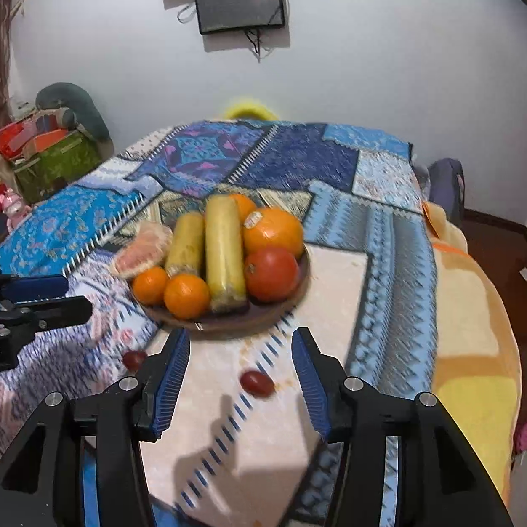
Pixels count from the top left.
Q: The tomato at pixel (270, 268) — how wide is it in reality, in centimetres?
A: Approx. 5 centimetres
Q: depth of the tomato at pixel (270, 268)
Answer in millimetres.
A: Approx. 214 millimetres
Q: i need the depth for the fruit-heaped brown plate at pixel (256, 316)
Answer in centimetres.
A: Approx. 22 centimetres
